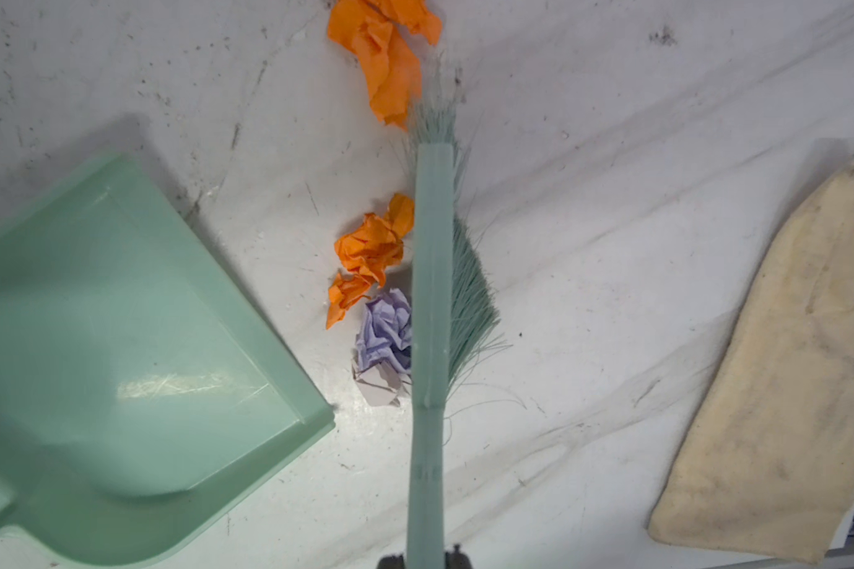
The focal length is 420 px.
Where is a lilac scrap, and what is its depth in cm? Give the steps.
Location: (383, 338)
Edges: (383, 360), (386, 291)
Size in pixels = √((386 - 383)² + (360 - 291)²) = 69 px
Physical size ≈ 3.2 cm
Distance = focal length × physical size / size in pixels = 420 × 3.2 / 69 = 19.5 cm
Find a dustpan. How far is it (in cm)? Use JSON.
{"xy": [94, 398], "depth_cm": 20.3}
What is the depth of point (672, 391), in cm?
24.7
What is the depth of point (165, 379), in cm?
20.6
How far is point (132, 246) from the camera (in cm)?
18.8
